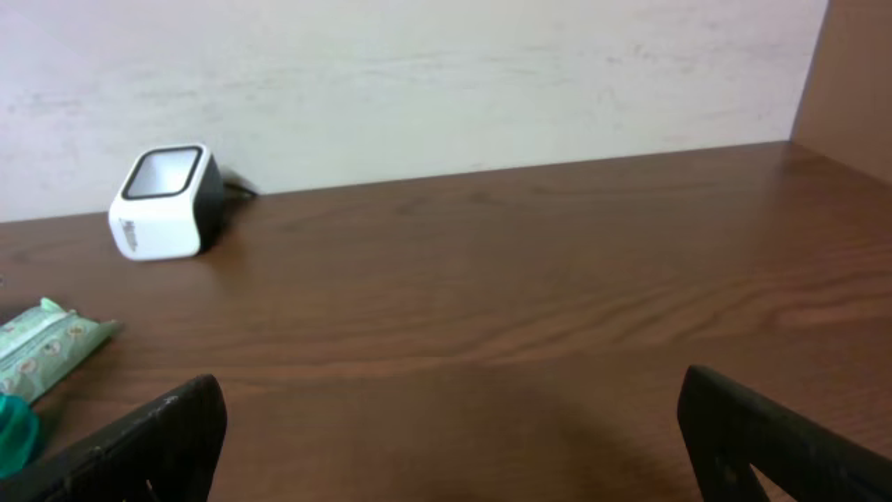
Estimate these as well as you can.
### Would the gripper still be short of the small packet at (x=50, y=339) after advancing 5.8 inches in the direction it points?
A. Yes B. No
A

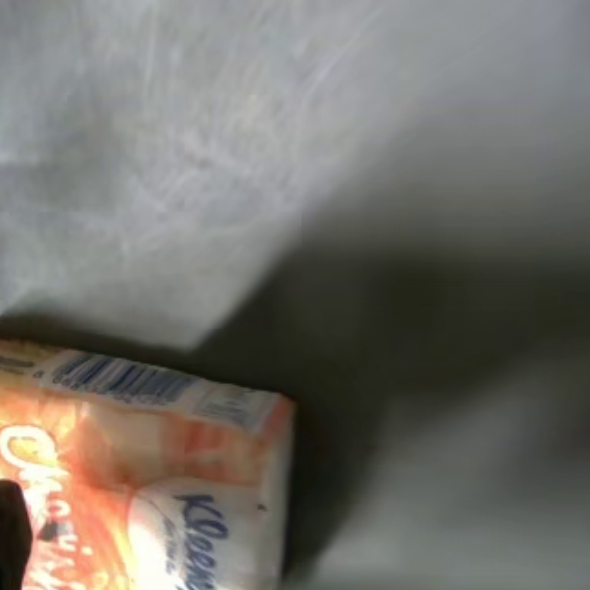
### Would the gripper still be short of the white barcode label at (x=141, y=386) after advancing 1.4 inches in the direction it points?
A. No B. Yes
A

